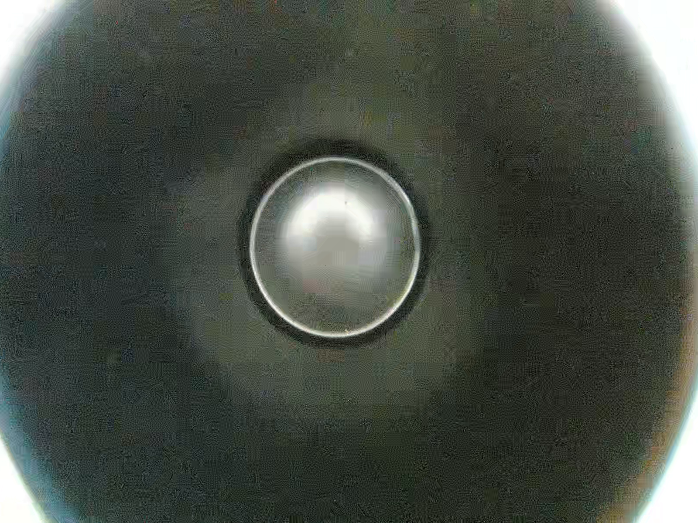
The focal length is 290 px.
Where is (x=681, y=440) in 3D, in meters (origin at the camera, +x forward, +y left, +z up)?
(0.053, -0.055, -0.028)

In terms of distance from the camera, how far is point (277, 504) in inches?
2.91

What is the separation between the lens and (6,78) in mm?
45

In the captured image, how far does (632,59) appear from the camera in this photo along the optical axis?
54 mm

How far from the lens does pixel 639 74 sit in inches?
2.18

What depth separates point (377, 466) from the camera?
0.297 ft

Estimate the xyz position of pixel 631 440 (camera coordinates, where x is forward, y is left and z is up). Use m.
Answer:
(0.055, -0.049, -0.029)

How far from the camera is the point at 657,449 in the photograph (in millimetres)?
51

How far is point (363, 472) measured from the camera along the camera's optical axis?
9.2 centimetres

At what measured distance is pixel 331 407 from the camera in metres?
0.109

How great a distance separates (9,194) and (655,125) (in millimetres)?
118

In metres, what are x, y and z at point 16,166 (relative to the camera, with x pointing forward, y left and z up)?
(0.048, 0.059, 0.016)

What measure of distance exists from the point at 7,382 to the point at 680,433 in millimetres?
111

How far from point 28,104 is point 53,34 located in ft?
0.039

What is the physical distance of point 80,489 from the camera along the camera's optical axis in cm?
5.2
